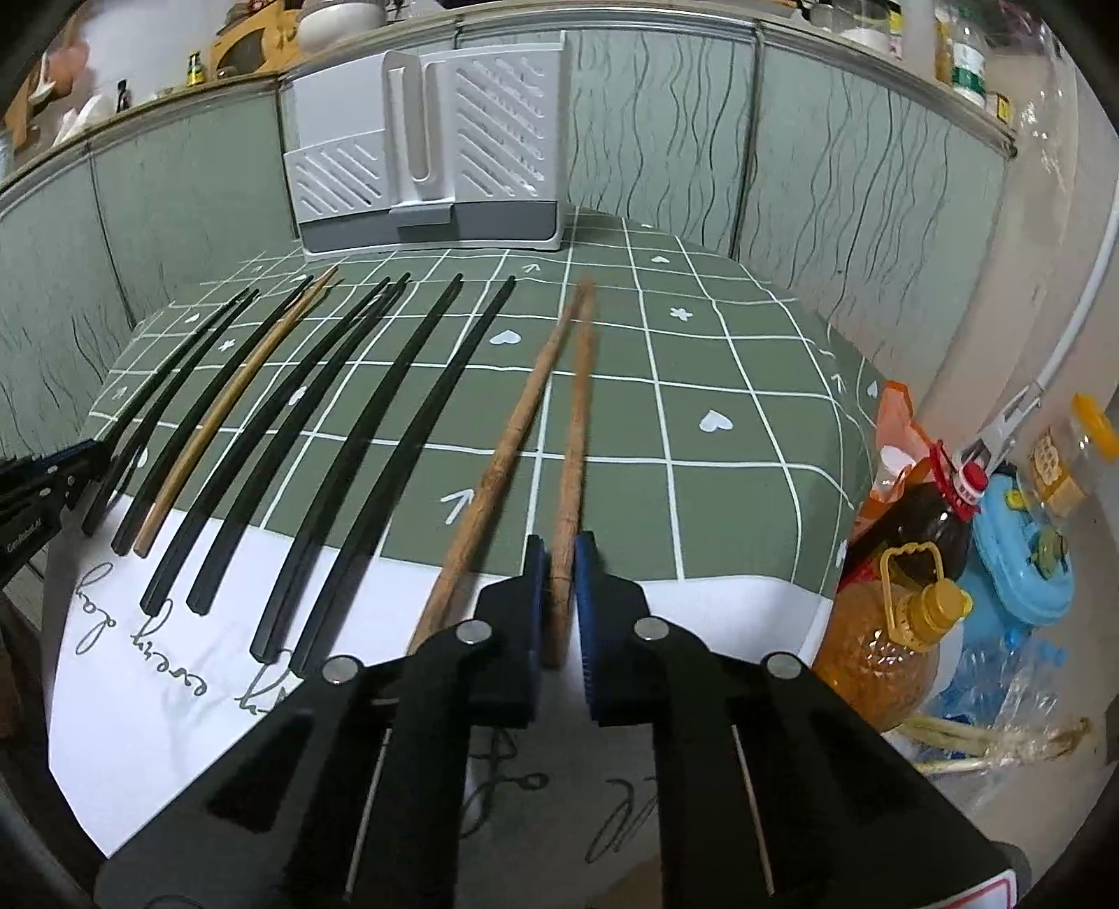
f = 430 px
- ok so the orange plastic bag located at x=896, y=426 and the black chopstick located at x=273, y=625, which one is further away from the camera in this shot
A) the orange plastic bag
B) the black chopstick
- A)
